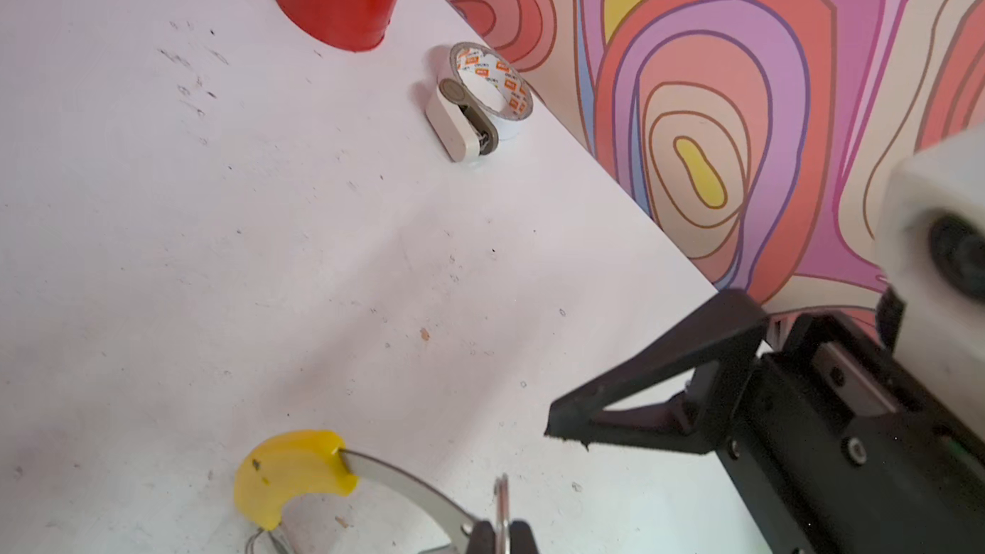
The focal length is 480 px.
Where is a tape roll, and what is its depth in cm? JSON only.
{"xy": [501, 91], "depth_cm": 45.5}
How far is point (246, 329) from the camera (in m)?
0.247
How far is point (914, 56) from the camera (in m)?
0.422
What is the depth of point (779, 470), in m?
0.166
